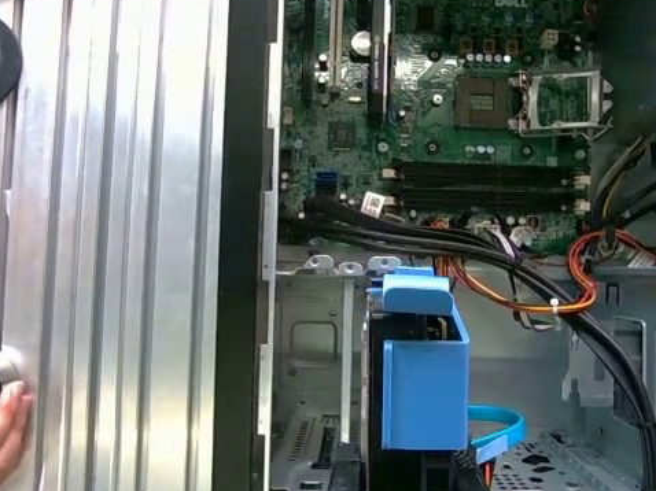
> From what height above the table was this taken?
approximately 0.439 m
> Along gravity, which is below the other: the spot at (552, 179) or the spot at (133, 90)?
the spot at (133, 90)
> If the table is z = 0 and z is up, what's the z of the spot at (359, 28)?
approximately 0.021 m
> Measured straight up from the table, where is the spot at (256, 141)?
approximately 0.173 m
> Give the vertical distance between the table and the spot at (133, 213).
approximately 0.000 m
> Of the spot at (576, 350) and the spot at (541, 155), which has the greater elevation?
the spot at (576, 350)
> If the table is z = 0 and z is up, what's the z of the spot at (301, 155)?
approximately 0.018 m
